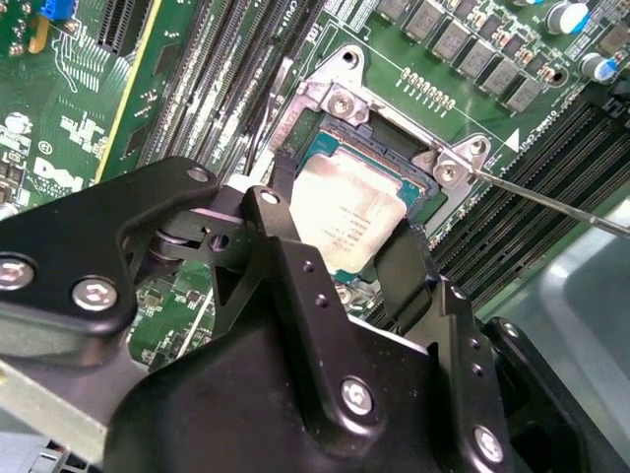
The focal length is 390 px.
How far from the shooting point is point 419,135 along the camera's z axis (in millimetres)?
135

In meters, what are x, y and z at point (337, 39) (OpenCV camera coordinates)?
(0.008, -0.063, 0.125)

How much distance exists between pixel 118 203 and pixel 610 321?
0.16 m

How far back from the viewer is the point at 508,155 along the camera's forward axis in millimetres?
143

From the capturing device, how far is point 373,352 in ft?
0.27

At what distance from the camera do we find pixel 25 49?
0.12 meters

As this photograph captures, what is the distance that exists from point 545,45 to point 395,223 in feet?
0.24

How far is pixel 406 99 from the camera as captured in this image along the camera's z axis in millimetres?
134

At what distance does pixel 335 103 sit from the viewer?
13.2cm

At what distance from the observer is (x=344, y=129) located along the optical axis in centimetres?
13.7

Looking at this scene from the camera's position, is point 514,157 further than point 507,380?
Yes

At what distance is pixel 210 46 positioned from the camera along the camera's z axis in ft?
0.41

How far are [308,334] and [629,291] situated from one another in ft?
0.44

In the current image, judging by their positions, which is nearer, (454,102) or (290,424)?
(290,424)

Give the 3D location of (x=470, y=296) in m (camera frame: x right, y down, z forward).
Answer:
(0.071, 0.028, 0.177)

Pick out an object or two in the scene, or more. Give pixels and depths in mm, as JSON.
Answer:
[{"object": "open motherboard socket", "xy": [340, 99], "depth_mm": 131}, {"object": "cpu", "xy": [346, 220], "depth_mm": 144}, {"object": "thin socket lever", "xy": [551, 202], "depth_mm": 105}]

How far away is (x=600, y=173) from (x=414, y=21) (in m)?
0.09

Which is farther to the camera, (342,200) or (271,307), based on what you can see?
(342,200)
